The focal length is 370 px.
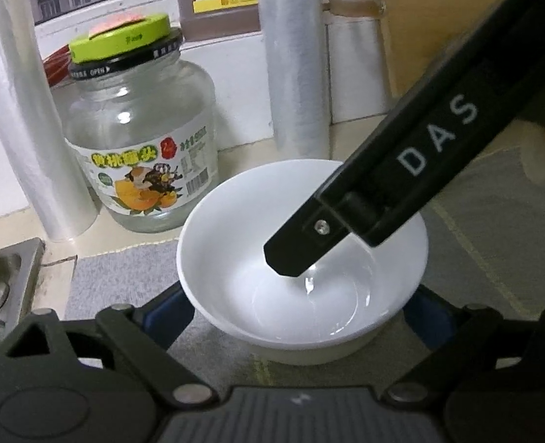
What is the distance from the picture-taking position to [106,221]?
0.282m

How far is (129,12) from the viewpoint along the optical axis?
343 mm

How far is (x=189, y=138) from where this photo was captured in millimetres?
228

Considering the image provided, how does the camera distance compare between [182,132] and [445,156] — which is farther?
[182,132]

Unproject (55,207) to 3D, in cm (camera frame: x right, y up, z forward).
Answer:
(-17.2, 0.8, 25.4)

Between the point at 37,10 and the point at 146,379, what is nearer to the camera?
the point at 146,379

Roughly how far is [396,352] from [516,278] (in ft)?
0.308

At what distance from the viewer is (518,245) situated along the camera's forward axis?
20.6 cm

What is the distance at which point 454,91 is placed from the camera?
0.063m

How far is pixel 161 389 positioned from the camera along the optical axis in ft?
0.206

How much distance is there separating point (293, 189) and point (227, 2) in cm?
20.4

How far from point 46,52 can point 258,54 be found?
0.259m

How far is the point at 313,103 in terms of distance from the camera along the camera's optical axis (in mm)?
267

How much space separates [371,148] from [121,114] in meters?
0.180

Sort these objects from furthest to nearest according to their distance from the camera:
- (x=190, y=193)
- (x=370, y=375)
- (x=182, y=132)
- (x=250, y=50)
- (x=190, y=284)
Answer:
(x=250, y=50), (x=190, y=193), (x=182, y=132), (x=370, y=375), (x=190, y=284)

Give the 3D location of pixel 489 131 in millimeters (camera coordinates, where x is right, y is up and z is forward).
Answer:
(44, 18, 63)

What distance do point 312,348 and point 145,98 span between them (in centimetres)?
17.7

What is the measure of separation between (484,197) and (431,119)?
0.727 feet

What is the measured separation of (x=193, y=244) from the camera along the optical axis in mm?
162

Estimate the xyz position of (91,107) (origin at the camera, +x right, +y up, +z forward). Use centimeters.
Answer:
(-11.6, 7.0, 20.3)

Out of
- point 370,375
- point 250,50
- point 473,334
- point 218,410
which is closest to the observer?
point 218,410

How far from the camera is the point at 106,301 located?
0.708 feet
